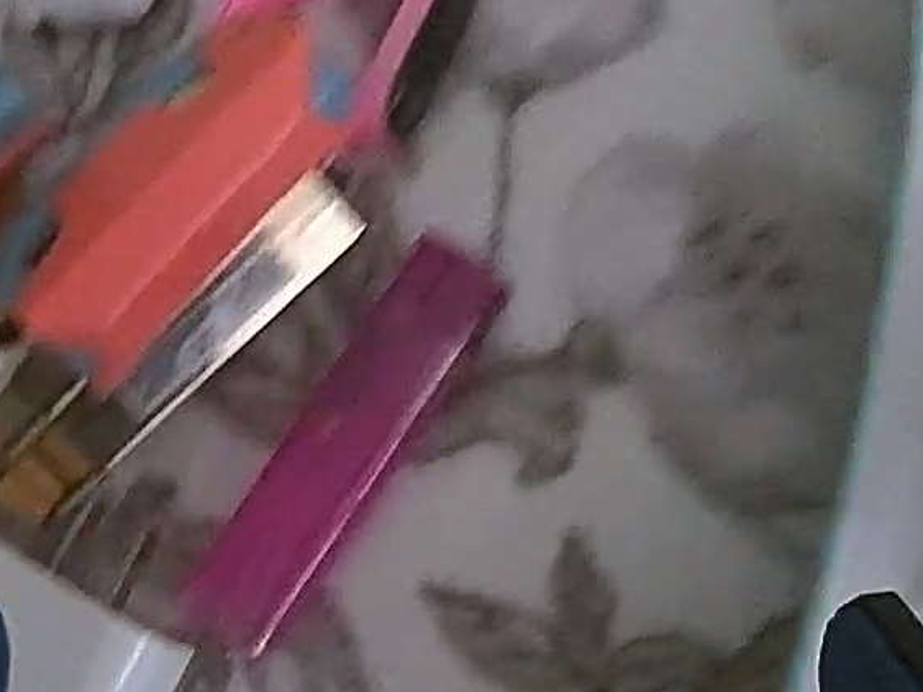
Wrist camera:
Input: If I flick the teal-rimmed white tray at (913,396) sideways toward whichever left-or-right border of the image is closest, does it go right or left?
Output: right
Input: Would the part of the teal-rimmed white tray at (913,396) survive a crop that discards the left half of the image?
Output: yes
